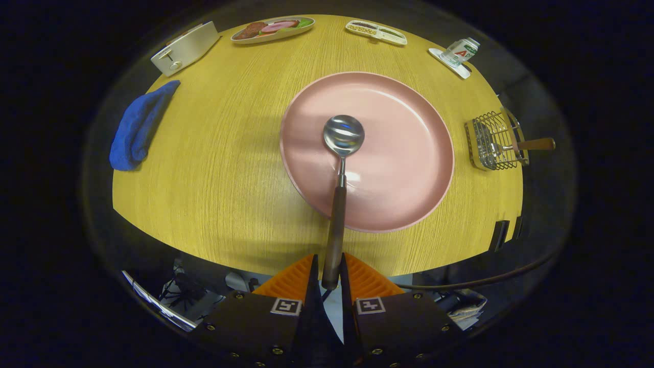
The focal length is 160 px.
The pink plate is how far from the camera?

18.8 cm

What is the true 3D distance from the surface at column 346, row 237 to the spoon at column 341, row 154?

10.5 cm

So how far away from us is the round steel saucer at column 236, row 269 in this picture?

can't see any round steel saucer

